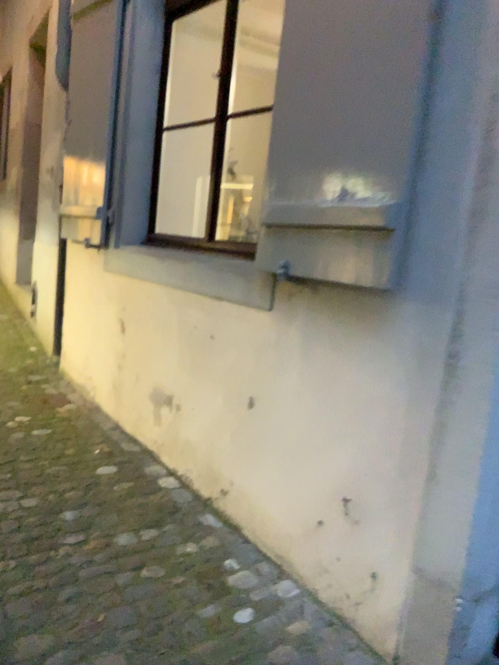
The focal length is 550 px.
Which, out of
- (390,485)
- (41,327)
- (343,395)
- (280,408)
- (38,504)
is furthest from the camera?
(41,327)

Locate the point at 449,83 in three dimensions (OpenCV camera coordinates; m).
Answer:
(0.53, -0.64, 1.46)

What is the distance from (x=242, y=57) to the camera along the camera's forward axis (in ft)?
12.9

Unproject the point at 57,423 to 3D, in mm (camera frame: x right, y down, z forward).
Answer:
(-1034, 531, 2986)

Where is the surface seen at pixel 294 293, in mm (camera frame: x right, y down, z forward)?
(159, -112, 1949)

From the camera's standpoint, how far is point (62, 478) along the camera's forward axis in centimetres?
247

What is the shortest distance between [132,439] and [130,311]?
67 centimetres

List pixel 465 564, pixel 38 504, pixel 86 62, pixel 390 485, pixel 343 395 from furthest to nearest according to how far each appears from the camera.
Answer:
pixel 86 62 → pixel 38 504 → pixel 343 395 → pixel 390 485 → pixel 465 564

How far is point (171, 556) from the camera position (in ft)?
6.57

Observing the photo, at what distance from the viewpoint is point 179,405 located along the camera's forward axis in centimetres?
256

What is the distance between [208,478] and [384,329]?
115 cm

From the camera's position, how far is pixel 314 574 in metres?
1.89

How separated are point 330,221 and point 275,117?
1.66ft

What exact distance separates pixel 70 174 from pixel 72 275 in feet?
2.08

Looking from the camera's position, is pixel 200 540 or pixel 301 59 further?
pixel 200 540

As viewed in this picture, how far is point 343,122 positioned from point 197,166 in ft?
5.94

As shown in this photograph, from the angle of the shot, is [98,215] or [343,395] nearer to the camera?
[343,395]

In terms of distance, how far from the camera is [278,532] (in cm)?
203

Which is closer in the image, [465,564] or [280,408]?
[465,564]

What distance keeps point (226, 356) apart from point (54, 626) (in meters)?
1.11

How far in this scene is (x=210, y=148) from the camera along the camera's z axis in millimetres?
2885

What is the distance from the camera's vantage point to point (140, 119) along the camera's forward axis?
301 centimetres

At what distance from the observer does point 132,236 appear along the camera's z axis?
10.2 ft
